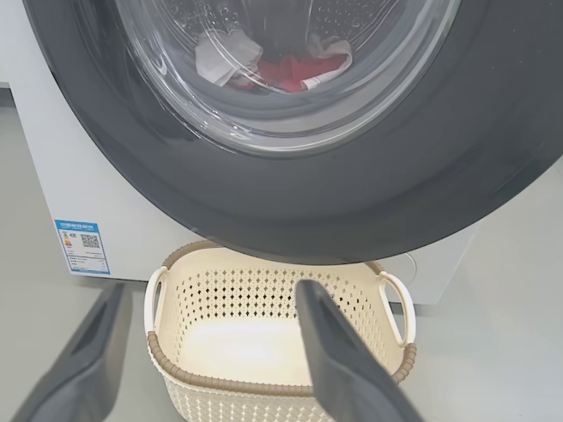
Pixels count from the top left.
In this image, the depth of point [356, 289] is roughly 545mm.
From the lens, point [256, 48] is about 476mm away.
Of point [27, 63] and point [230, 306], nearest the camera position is point [27, 63].
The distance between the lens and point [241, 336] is 567mm.
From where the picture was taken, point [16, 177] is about 822mm away.
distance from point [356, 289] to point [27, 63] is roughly 458mm
